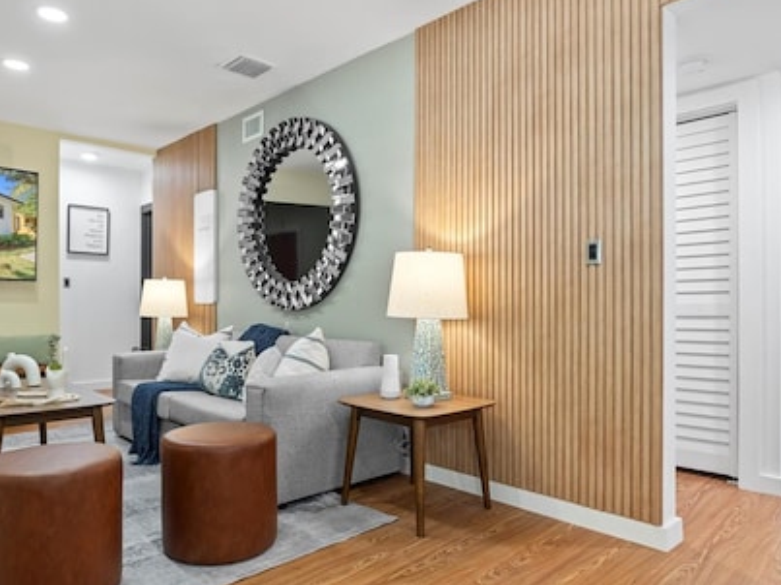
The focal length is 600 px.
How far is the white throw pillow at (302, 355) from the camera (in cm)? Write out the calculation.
Edge pixels: (275, 368), (330, 368)
Physical size ≈ 32.5 cm
Size in pixels = 330 − 275 = 55 px
Depth = focal length × physical size ÷ size in pixels = 600 × 32.5 ÷ 55 = 354.5 cm
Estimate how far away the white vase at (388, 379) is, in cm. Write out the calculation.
Edge pixels: (390, 353), (390, 399)
Physical size ≈ 23.6 cm
Size in pixels = 399 − 353 = 46 px
Depth = focal length × physical size ÷ size in pixels = 600 × 23.6 ÷ 46 = 307.8 cm
